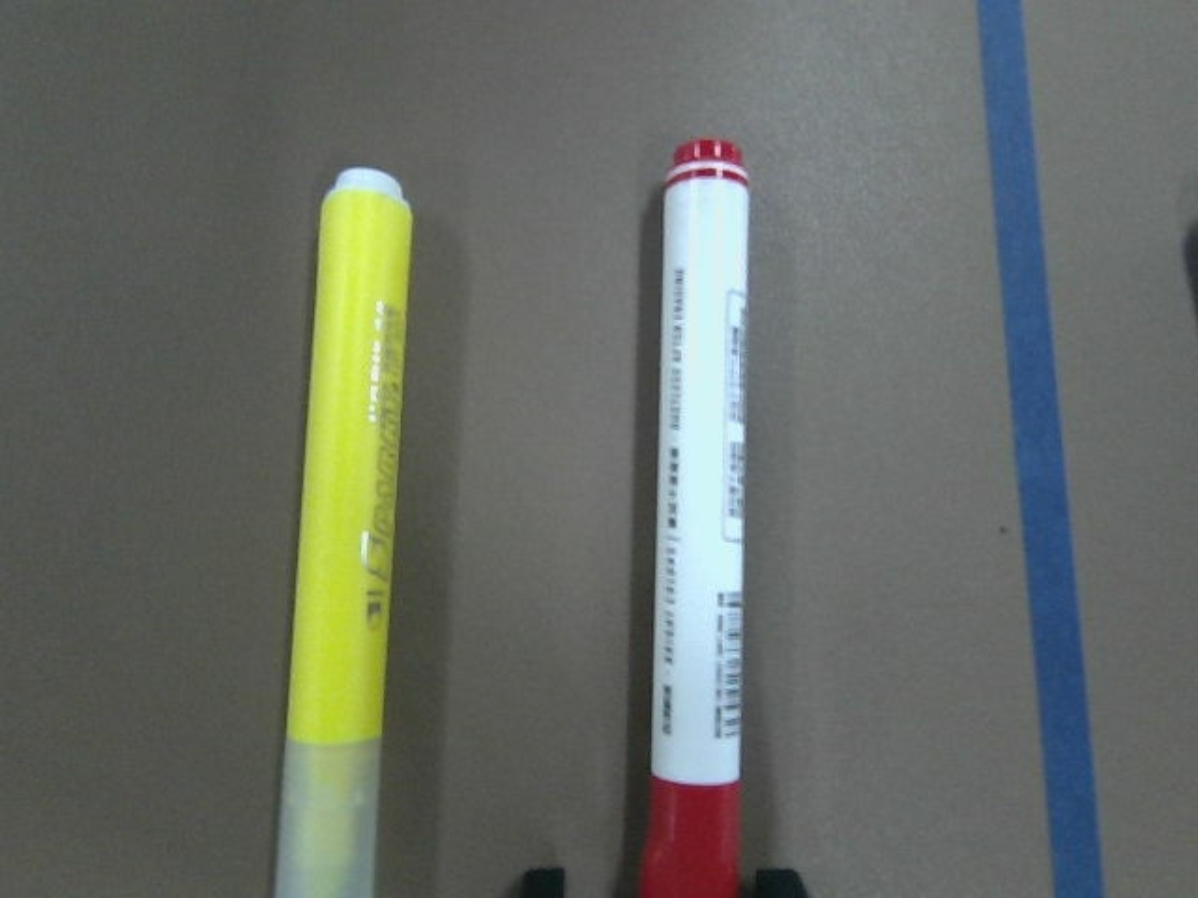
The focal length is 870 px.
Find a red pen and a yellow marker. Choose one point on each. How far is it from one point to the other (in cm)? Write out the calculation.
Red pen: at (693, 852), depth ~ 14.2 cm
Yellow marker: at (356, 393), depth ~ 14.9 cm
Difference across the image ~ 9.5 cm
Depth difference = 14.9 - 14.2 = 0.7 cm
Straight-line distance = sqrt(difference across the image**2 + depth difference**2) = sqrt(9.5**2 + 0.7**2) = 9.5 cm
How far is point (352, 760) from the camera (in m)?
0.143
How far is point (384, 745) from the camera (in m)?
0.155
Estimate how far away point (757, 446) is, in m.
0.167
